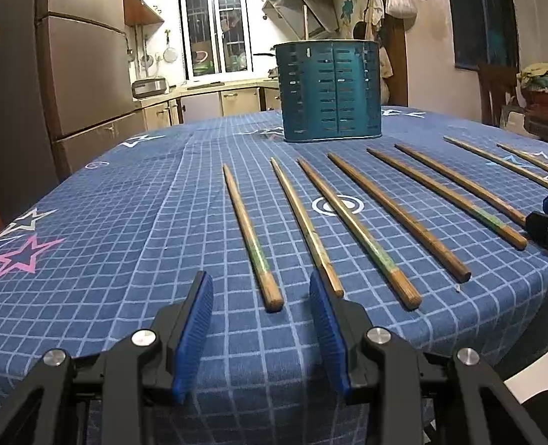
Query: Find the distance between point (296, 430) and the camera. Answer in a sentence.
Result: The camera is 103 millimeters from point (296, 430).
Query: What's the depth to point (86, 81)? Answer in a sentence.
Result: The depth is 720 millimeters.
Query: the depth at point (321, 11)? Tell me briefly.
Result: About 1880 millimeters.
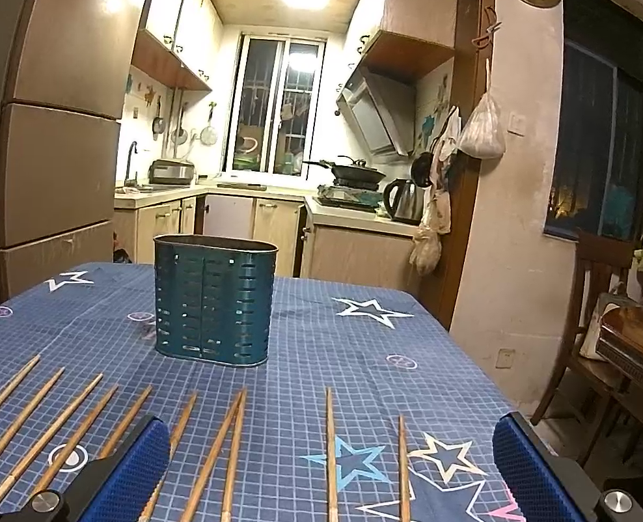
Query: Find the distance between point (286, 313) and the camera. Answer in a sentence.
Result: The camera is 660 millimeters from point (286, 313).
Query: What's the depth to point (366, 153)? Answer in a sentence.
Result: The depth is 3209 millimeters.
Query: the depth at point (576, 13)? Tell me briefly.
Result: About 1373 millimeters.
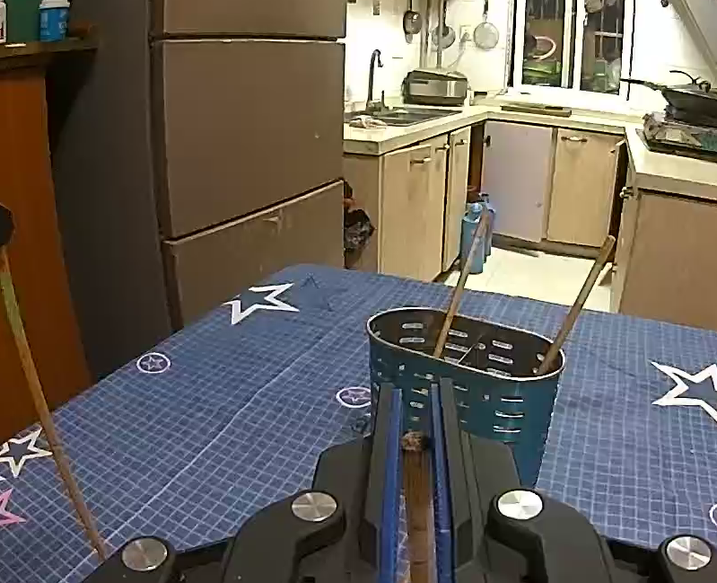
Query: Find the distance between point (213, 128) and the camera. Answer in a sentence.
Result: The camera is 941 millimeters from point (213, 128).
Query: What's the depth to point (381, 124)? Answer in a sentence.
Result: The depth is 2132 millimeters.
Query: the depth at point (639, 394)? Tell me briefly.
Result: About 557 millimeters.
